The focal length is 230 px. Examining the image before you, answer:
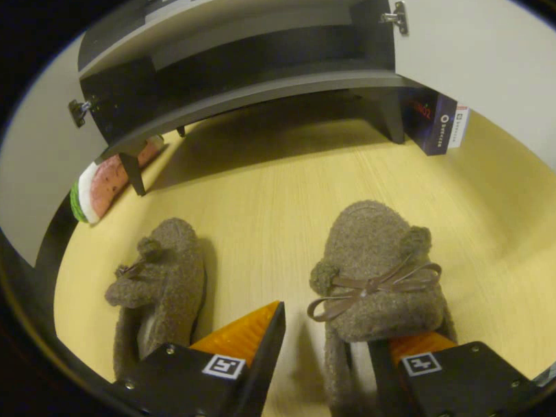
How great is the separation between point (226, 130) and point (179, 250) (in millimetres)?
367

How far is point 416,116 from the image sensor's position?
0.249 meters

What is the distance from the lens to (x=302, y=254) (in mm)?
207

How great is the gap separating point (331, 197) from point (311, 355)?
0.188 meters

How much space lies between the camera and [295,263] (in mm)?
202

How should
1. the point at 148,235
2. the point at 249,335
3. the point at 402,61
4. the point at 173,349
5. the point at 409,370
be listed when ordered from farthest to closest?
the point at 148,235
the point at 402,61
the point at 249,335
the point at 173,349
the point at 409,370

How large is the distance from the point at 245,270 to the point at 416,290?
0.527 feet

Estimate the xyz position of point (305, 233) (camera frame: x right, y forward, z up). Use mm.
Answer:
(28, 224, -29)

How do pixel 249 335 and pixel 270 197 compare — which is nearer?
pixel 249 335

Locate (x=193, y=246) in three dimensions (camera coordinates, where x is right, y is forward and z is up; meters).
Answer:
(-0.082, 0.198, -0.040)

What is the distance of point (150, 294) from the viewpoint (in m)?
0.146

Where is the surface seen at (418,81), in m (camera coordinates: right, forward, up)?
(0.139, 0.165, 0.159)

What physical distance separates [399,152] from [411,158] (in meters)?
0.021

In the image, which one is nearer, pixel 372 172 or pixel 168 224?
pixel 168 224

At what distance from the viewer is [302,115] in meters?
0.422

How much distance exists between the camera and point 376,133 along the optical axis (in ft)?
1.049

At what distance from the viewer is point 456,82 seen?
0.358ft

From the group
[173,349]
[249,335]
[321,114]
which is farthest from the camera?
[321,114]

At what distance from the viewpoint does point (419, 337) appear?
0.250ft

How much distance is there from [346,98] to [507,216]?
44.7 cm

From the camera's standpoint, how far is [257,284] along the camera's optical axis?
0.198m

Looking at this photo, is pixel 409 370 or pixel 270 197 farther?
pixel 270 197

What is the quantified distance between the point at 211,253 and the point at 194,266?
0.052 metres
